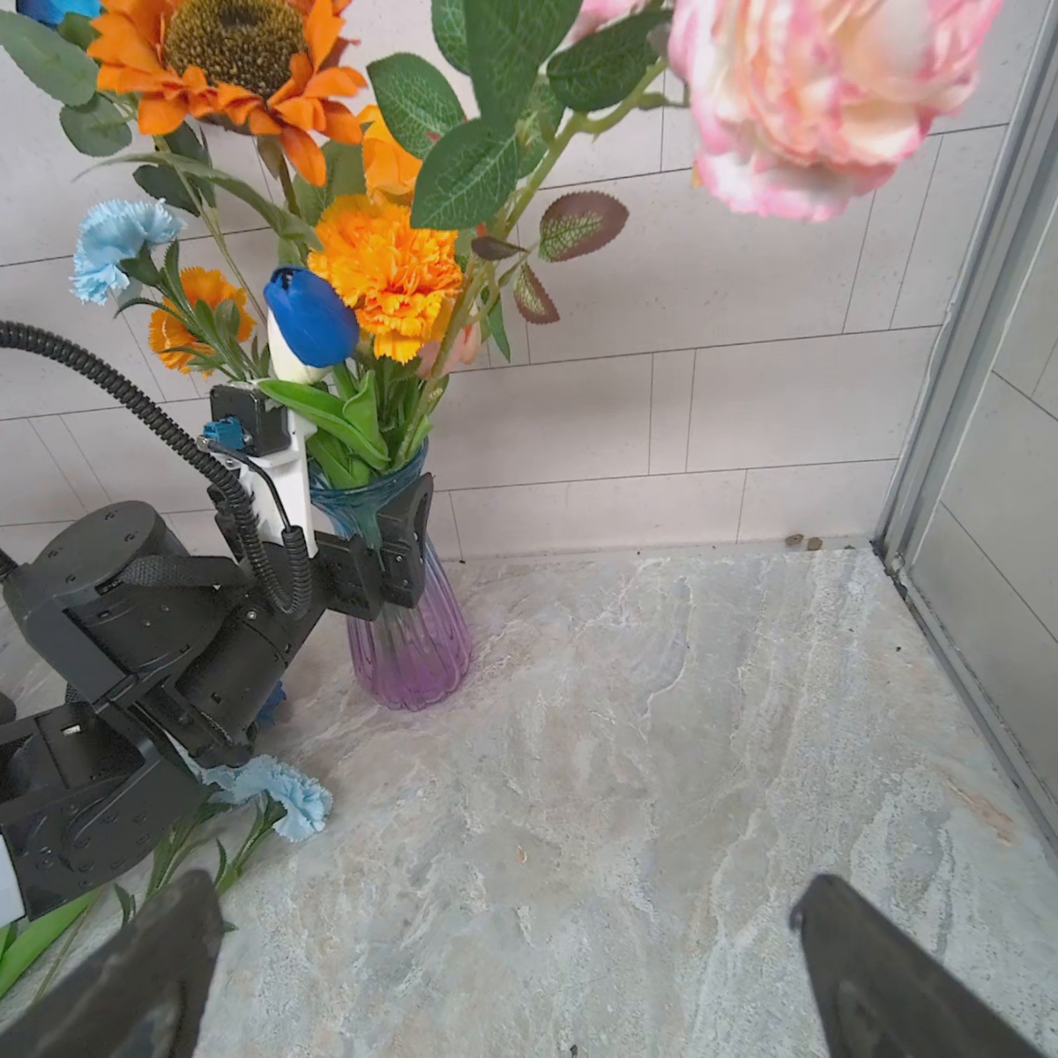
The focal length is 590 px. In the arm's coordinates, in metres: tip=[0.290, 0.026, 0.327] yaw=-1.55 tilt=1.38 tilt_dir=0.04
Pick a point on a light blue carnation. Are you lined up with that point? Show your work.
Light blue carnation: at (292, 799)
Going straight down, the gripper lands: below the picture
Offset right in the picture ≈ -0.199 m
Offset up in the picture ≈ 0.193 m
Picture right, in the arm's axes = (cos(yaw), sin(yaw)) = (cos(-1.55), sin(-1.55)) = (0.021, -1.000)
Picture up, in the arm's axes = (-sin(yaw), cos(yaw)) = (1.000, 0.021)
Move = offset right × picture right + offset up × picture up = -0.199 × (0.021, -1.000) + 0.193 × (1.000, 0.021) = (0.189, 0.203) m
Goal = tip + move = (0.290, 0.026) + (0.189, 0.203) = (0.479, 0.229) m
Distance to move = √(0.189² + 0.203²) = 0.277 m
Lined up (within 0.02 m)? 0.277 ≥ 0.02, so no
